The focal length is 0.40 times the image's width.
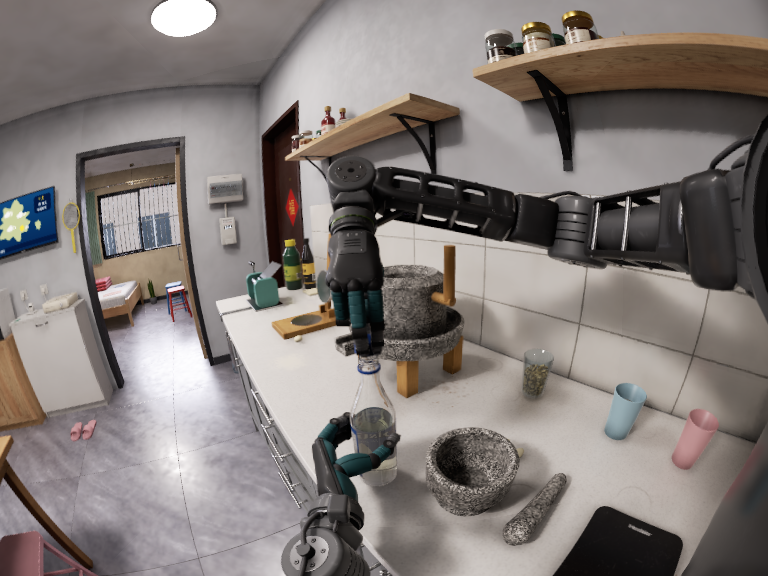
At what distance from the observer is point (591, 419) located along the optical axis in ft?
1.64

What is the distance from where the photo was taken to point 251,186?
251.2cm

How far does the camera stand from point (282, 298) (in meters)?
1.49

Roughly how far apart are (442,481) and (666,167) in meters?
0.69

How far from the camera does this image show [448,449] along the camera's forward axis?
42.3 cm

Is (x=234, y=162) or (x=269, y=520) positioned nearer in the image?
(x=269, y=520)

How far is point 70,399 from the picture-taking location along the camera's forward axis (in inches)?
57.48

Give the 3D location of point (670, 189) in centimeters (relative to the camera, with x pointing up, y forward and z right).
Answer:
(8.9, 17.8, 25.9)

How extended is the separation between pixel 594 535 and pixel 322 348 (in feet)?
2.79

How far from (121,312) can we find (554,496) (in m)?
5.19

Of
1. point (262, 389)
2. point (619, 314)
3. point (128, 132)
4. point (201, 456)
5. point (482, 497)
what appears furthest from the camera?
point (128, 132)

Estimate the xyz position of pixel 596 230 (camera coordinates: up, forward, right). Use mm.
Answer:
(72, 312, 266)

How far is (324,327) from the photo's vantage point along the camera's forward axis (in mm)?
1081

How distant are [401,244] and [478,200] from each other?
2.351ft

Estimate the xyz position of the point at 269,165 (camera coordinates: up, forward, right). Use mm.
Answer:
(1090, 2429, -1019)

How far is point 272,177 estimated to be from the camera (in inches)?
97.30

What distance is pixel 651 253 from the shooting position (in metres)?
0.21

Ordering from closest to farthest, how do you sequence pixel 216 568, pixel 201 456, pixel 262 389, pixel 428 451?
pixel 428 451 < pixel 262 389 < pixel 216 568 < pixel 201 456

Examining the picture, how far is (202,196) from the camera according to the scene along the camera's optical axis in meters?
2.26

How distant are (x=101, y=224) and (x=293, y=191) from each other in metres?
5.01

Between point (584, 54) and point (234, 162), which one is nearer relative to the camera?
point (584, 54)

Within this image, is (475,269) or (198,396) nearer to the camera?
(475,269)

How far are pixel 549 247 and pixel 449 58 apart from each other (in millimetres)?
743
